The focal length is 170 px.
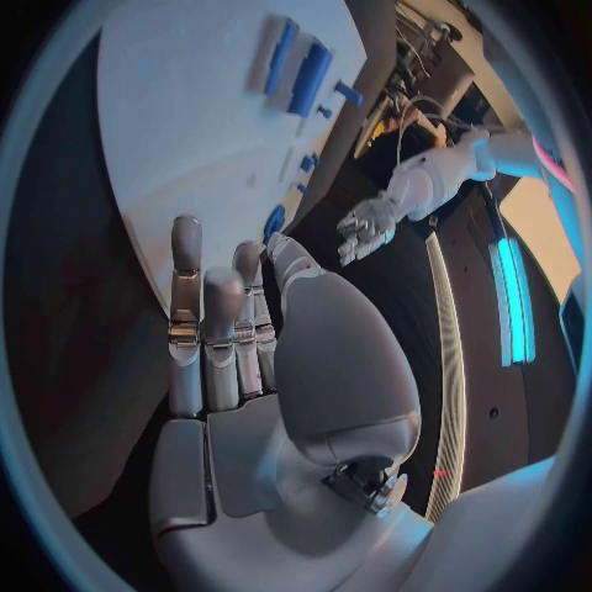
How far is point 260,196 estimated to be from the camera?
0.22 meters

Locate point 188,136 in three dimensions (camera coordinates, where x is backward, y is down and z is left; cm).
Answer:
(-7.8, -8.5, 6.9)

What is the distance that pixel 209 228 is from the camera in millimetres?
159

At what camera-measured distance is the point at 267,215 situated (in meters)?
0.28

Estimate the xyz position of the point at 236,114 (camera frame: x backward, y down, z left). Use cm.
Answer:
(-9.8, -11.7, 4.5)

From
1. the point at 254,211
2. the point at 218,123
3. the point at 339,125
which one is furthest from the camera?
the point at 339,125

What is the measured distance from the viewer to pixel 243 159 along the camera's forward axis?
14.4cm

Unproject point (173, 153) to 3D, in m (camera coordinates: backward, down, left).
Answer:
(-0.076, -0.074, 0.077)

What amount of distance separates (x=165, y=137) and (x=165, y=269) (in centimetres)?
9.4

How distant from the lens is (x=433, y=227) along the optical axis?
86.81 inches

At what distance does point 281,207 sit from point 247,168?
0.15 m

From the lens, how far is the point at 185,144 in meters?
0.08

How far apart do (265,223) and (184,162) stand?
0.22m

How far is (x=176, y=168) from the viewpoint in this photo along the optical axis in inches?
3.38

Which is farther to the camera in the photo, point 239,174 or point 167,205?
point 239,174

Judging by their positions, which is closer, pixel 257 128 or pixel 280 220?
pixel 257 128

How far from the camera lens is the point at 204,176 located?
4.47 inches

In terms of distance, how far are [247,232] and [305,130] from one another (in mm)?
157

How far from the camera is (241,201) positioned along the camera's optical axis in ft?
0.61

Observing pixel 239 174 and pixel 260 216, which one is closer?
pixel 239 174

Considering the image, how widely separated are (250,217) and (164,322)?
169mm

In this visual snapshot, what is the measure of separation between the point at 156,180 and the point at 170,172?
0.038ft

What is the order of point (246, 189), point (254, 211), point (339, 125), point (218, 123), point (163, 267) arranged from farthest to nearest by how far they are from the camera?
point (339, 125)
point (254, 211)
point (246, 189)
point (163, 267)
point (218, 123)
